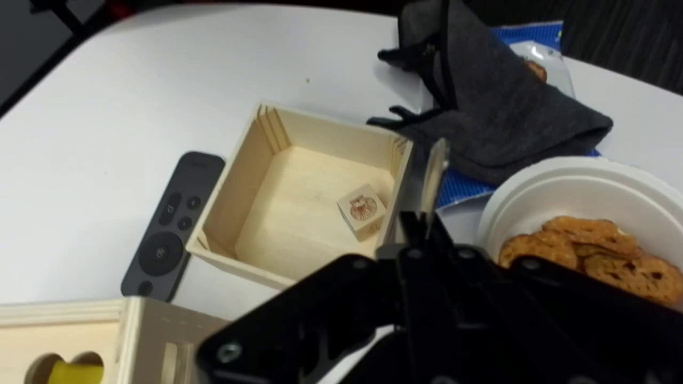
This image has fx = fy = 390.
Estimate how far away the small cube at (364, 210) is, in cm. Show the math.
Physical span ~ 3.1 cm
Opposite edges: (346, 222), (381, 201)
Span in pixels = sqrt((381 - 346)**2 + (222 - 201)**2) = 41 px
Distance = focal length * physical span / span in pixels = 390 * 3.1 / 41 = 29.5 cm
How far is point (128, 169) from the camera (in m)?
0.378
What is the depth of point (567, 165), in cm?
27.2
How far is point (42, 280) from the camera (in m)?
0.343
